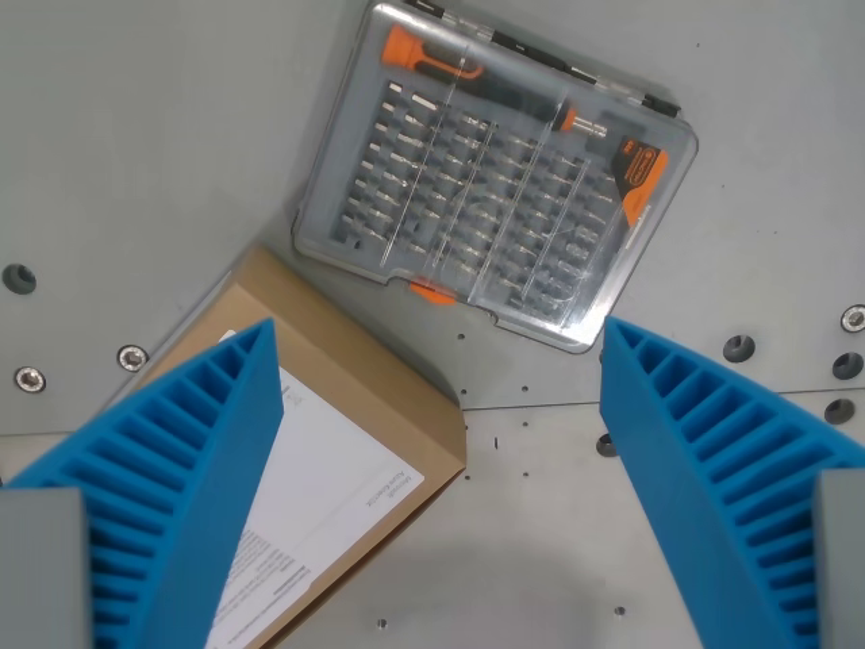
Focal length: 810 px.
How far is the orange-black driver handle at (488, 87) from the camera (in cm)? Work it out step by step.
Actual size ≈ 9.7 cm
Edges: (386, 42), (572, 124)
Apparent size = √((572 - 386)² + (124 - 42)²) = 203 px
Depth = focal length × actual size / apparent size = 810 × 9.7 / 203 = 38.7 cm
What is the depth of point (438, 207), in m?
0.41
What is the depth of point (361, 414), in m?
0.41
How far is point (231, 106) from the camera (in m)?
0.41
